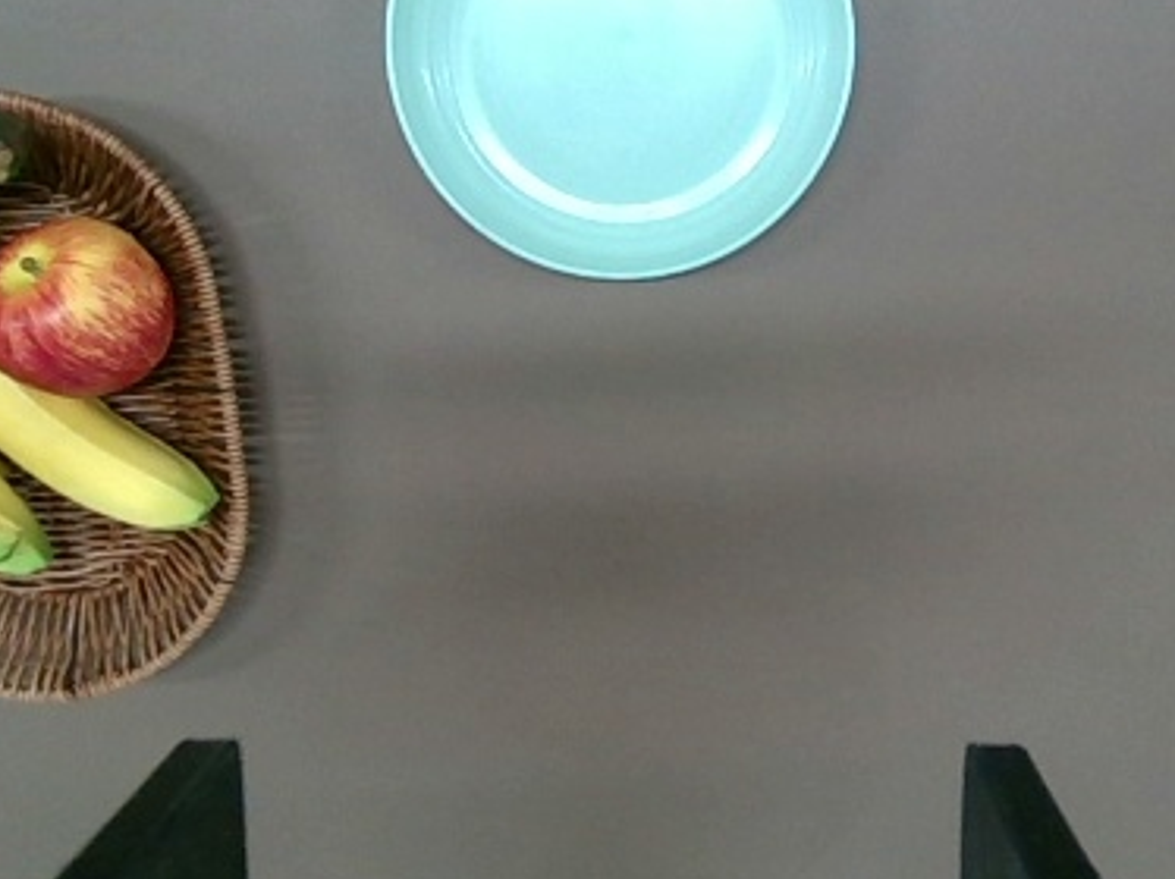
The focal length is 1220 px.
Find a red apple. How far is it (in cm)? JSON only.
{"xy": [70, 302], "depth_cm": 48.2}
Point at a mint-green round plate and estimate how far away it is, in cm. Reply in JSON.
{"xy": [623, 36], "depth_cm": 52.9}
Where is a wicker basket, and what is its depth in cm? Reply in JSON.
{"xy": [127, 594], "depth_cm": 57.3}
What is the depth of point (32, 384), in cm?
49.6
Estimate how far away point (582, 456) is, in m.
0.569
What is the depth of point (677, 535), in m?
0.576
